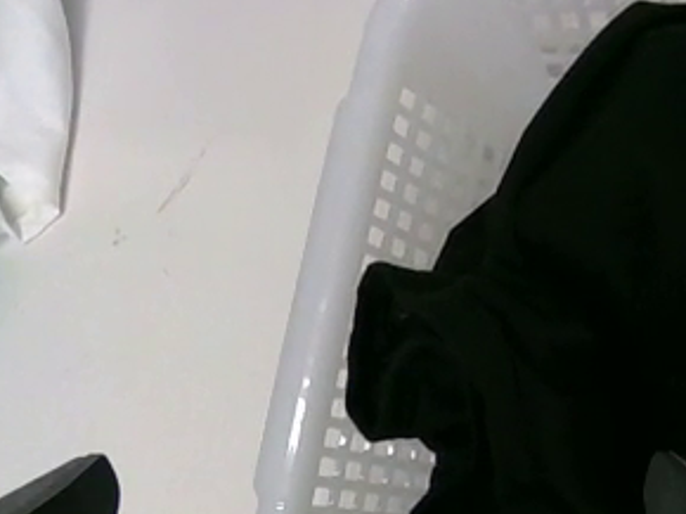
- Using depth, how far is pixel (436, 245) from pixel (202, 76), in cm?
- ~20.0 centimeters
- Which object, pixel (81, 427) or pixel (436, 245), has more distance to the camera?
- pixel (81, 427)
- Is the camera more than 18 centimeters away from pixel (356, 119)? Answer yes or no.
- yes
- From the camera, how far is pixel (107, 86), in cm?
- ~53.4 centimeters
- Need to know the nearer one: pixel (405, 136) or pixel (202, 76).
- pixel (405, 136)
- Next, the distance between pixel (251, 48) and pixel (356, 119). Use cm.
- ~18.4 centimeters
